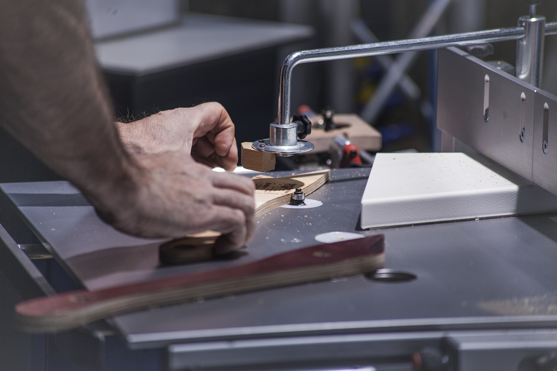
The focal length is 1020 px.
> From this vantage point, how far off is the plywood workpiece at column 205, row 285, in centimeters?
99.0 cm
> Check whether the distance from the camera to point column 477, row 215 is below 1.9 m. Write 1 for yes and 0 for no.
1
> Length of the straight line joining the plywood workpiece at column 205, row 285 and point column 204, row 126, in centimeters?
39.0 cm
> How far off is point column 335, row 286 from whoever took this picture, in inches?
40.3 in
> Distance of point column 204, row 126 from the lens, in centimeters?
133.8 cm
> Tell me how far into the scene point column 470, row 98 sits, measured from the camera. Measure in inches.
52.3 in
